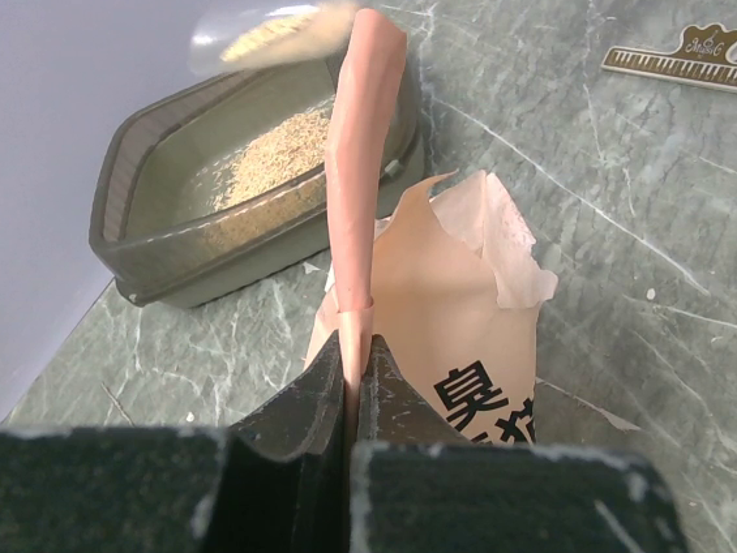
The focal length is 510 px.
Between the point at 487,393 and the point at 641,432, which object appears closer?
the point at 487,393

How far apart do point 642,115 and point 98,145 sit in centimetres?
59.4

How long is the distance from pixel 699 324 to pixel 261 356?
0.346 metres

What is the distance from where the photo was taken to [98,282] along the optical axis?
66.9 centimetres

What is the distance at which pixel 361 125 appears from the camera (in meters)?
0.116

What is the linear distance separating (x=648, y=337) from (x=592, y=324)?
0.115 feet

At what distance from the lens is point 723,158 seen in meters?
0.349

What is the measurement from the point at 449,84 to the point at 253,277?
284mm

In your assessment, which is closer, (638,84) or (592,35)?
(638,84)

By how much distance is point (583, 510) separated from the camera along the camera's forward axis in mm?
31

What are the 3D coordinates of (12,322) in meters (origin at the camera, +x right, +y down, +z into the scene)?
(-0.429, 0.056, 0.622)

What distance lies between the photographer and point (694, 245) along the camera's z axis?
12.99 inches

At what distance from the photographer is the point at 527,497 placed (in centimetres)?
3.1

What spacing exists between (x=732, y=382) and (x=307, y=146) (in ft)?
1.497

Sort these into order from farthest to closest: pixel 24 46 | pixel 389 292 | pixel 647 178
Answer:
1. pixel 24 46
2. pixel 647 178
3. pixel 389 292

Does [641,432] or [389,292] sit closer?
[389,292]

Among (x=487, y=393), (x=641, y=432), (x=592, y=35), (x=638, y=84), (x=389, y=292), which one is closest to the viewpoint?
(x=389, y=292)

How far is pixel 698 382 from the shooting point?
290 mm

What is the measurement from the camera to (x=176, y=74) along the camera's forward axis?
0.665m

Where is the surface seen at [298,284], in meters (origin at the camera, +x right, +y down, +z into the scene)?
(-0.067, 0.008, 0.494)

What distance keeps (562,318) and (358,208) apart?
27.2cm

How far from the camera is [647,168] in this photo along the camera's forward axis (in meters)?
0.374

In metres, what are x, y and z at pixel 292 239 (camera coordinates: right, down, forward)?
(-0.067, -0.033, 0.458)
